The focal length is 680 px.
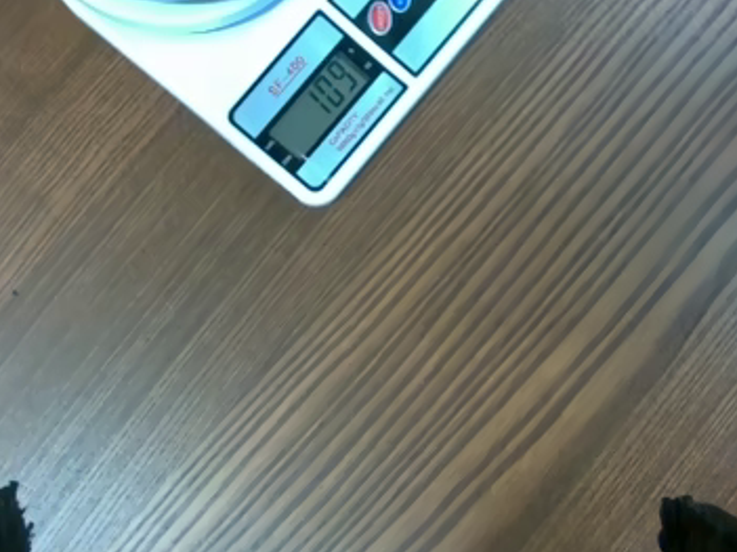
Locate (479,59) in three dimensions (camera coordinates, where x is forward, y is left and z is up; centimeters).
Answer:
(34.2, -5.5, 10.8)

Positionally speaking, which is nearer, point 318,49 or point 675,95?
point 318,49

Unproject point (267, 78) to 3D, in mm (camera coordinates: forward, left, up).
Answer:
(317, 47, 91)

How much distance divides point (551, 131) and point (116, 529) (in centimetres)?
28.7

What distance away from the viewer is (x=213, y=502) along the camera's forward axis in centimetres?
32.2

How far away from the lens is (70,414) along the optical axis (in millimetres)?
324

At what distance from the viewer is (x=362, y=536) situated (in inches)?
12.73

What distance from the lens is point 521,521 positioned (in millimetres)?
326

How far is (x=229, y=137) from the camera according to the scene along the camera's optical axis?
31.5cm

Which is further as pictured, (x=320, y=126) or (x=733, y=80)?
(x=733, y=80)

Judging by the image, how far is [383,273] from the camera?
1.092 ft

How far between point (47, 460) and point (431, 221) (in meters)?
0.218

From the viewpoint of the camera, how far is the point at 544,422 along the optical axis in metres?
0.329

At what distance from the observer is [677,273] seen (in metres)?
0.337

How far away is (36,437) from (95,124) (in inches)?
6.09

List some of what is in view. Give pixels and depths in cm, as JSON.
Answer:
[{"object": "bare wooden table", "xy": [528, 372], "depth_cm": 33.1}, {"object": "grey display", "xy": [322, 99], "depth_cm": 31.9}]

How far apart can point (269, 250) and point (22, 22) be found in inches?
6.68
